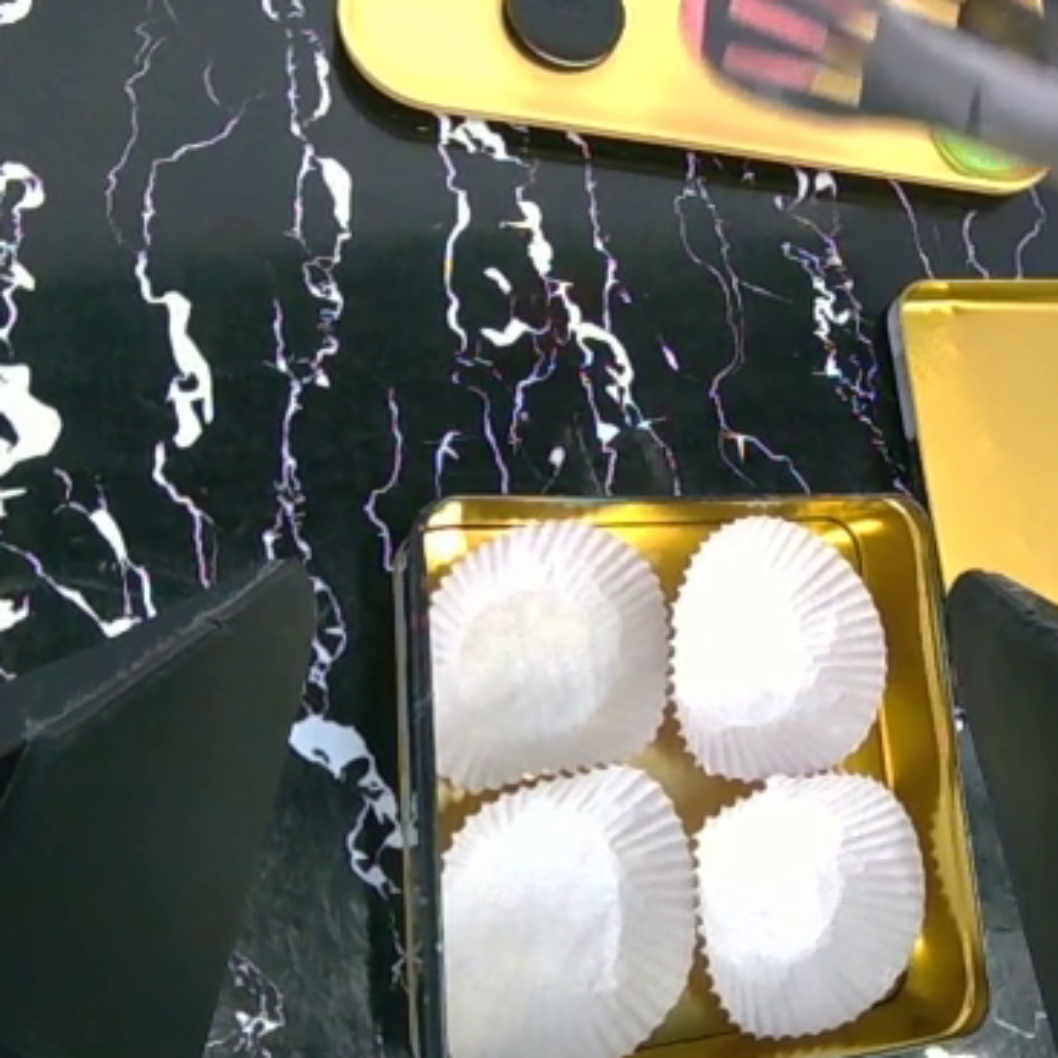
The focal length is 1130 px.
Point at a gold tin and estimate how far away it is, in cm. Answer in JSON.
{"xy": [880, 531], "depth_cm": 38.9}
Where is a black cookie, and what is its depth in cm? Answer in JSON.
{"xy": [566, 18], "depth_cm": 42.7}
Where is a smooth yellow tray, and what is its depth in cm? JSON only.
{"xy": [425, 41], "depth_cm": 41.5}
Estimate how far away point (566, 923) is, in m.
0.35
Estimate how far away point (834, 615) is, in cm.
38.0
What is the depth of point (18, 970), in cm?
8.1
